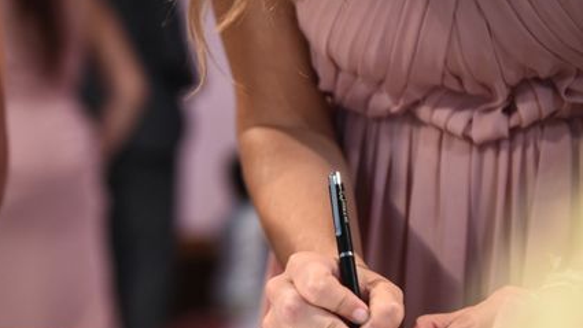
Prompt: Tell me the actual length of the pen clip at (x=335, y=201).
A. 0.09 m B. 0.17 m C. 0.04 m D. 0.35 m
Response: C. 0.04 m

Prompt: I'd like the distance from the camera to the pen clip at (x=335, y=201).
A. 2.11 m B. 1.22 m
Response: B. 1.22 m

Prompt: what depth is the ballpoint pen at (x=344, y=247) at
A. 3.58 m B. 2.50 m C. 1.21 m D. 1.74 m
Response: C. 1.21 m

